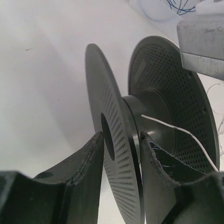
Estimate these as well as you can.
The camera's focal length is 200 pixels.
> By how much should the gripper move forward to bring its tips level with the black spool at <152, 108>?
A. 1.7 inches B. 0.9 inches
A. 1.7 inches
> Is the black spool at <152, 108> positioned to the left or right of the gripper in this frame?
A. left B. right
B. right
